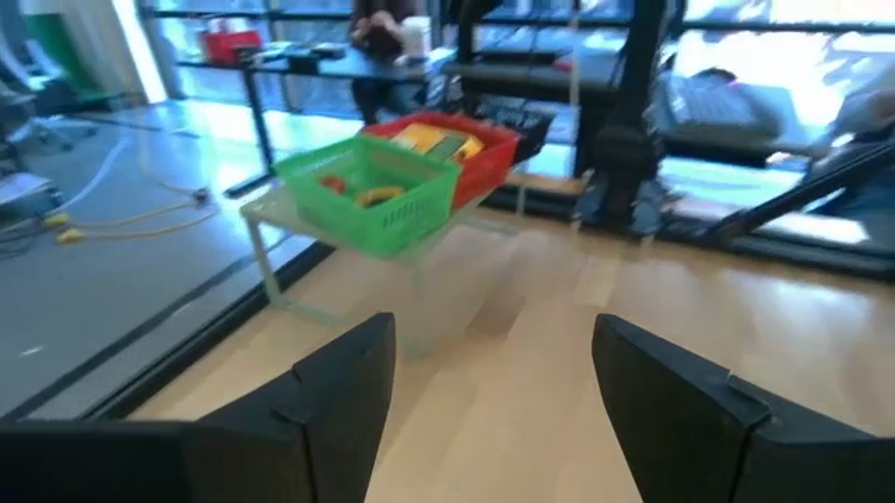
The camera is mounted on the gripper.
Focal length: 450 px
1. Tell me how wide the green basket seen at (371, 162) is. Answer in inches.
7 inches
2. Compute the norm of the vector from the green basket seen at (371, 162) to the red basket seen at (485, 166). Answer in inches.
5 inches
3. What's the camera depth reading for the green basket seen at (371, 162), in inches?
19 inches
